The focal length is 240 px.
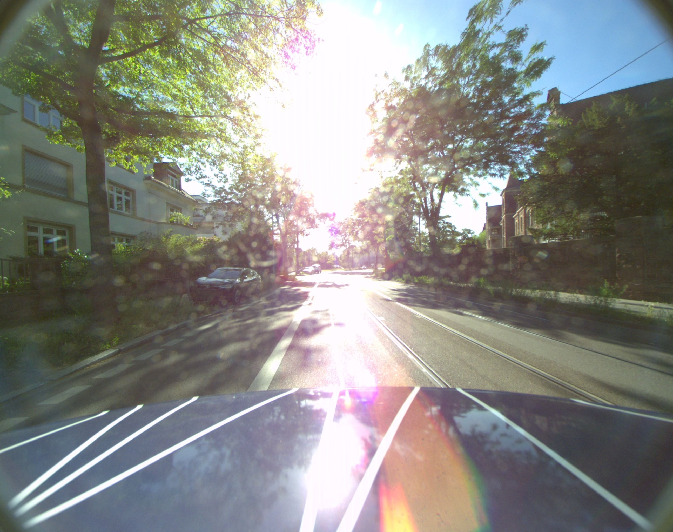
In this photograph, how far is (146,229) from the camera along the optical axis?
57.0 feet

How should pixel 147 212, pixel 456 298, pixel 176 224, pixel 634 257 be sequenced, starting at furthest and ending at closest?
pixel 176 224, pixel 147 212, pixel 456 298, pixel 634 257

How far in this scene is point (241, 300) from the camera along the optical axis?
1227 centimetres

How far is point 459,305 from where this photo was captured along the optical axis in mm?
9631

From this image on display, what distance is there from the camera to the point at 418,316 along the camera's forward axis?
7.64 m

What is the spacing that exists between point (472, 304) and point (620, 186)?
30.1ft

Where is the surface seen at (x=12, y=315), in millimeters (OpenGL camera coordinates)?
(-8500, -1223, -6177)

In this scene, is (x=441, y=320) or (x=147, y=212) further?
(x=147, y=212)

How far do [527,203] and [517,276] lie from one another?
235 inches

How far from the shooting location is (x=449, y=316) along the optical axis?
25.1ft

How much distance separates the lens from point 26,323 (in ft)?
21.3

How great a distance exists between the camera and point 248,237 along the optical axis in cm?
2772

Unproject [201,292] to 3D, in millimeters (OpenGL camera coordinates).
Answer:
(-5522, -949, -9539)

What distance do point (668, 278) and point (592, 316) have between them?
3535 millimetres

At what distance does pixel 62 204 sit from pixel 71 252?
244cm

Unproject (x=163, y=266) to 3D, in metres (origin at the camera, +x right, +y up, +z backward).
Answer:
(-10.02, 0.15, -13.60)

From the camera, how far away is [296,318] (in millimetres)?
7881

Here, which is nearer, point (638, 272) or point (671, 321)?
point (671, 321)

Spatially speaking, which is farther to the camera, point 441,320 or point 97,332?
point 441,320

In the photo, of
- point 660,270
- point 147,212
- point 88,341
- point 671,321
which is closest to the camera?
point 88,341

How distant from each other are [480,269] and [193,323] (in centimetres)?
1663

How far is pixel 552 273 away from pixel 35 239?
26.8 m

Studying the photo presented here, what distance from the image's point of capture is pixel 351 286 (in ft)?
60.9
